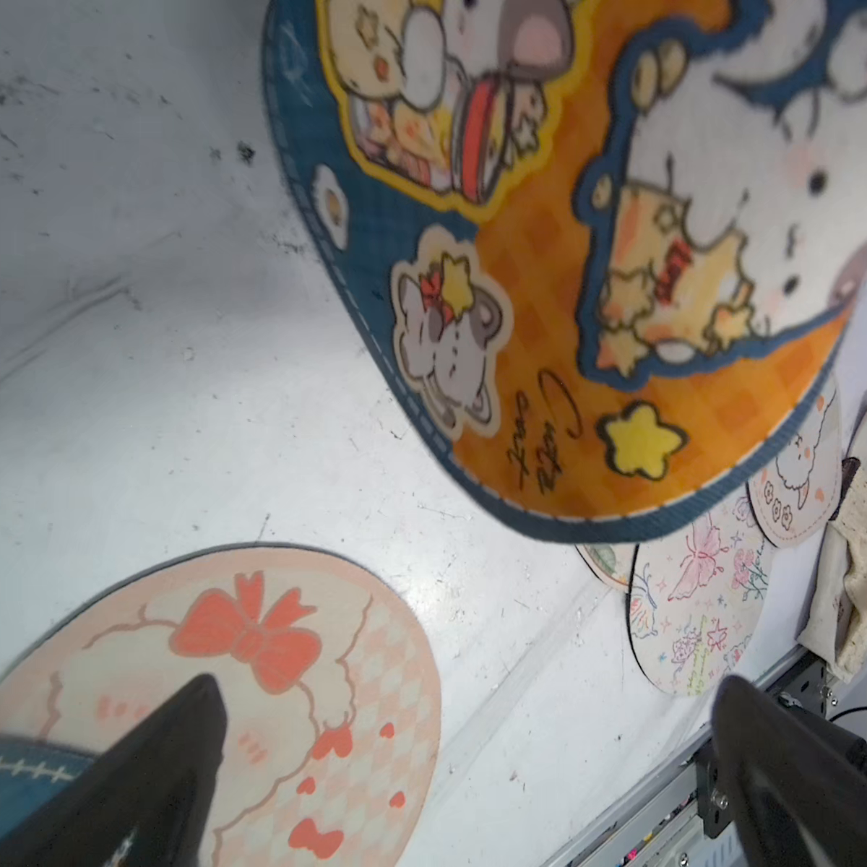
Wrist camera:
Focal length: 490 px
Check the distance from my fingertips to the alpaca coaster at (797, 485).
about 43.7 cm
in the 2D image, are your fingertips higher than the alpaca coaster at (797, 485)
no
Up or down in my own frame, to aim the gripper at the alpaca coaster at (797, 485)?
down
